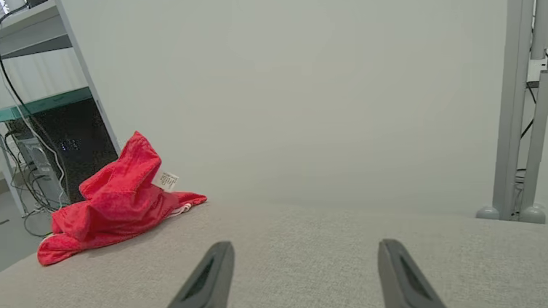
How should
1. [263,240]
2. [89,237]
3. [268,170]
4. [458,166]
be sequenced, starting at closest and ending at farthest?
1. [263,240]
2. [89,237]
3. [458,166]
4. [268,170]

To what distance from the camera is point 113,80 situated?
0.990 meters

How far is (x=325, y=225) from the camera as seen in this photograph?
41.9 centimetres

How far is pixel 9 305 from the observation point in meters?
0.397

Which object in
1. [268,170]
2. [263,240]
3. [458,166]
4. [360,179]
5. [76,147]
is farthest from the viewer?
[76,147]

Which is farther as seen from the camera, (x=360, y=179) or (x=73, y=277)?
(x=360, y=179)

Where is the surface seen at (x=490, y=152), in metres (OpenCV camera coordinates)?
(0.365, -0.005, 0.587)

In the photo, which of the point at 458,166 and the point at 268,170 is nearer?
the point at 458,166

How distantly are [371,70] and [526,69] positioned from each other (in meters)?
0.242

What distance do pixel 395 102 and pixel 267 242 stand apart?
385 mm

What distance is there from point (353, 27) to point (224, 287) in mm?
633

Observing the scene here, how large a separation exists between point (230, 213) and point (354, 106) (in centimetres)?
32.6

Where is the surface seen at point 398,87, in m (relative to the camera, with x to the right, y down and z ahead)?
(0.218, -0.115, 0.639)

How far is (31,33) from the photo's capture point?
1211 mm

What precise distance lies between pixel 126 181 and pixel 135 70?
0.547 meters

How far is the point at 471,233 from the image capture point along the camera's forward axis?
34.4 centimetres

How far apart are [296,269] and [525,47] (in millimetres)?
489

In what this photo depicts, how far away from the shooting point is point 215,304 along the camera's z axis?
81 millimetres

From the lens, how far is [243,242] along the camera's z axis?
41.0 cm

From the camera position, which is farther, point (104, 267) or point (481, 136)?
point (481, 136)

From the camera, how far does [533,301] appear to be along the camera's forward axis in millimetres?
229

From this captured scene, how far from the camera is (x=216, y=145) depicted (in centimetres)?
89.3

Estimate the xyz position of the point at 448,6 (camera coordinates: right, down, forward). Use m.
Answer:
(0.266, -0.224, 0.571)
